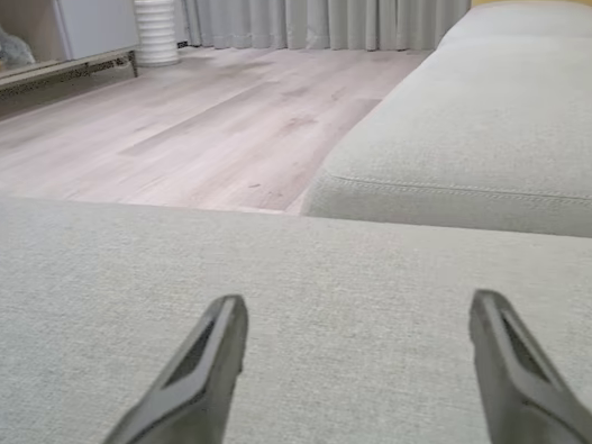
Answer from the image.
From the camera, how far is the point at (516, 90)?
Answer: about 0.849 metres
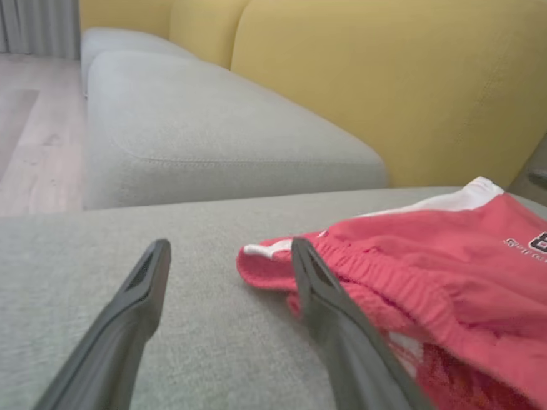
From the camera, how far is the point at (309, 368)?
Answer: about 0.135 metres
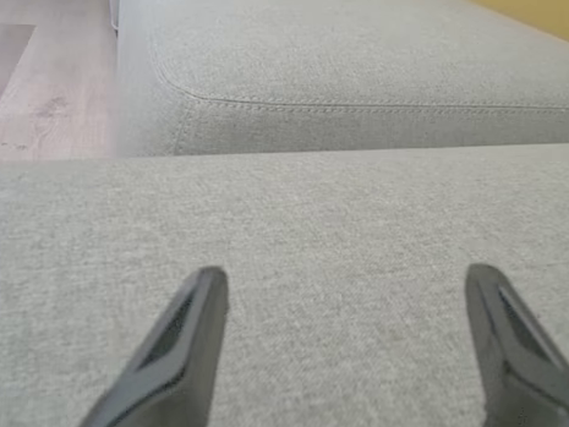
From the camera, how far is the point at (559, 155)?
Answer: about 0.293 metres
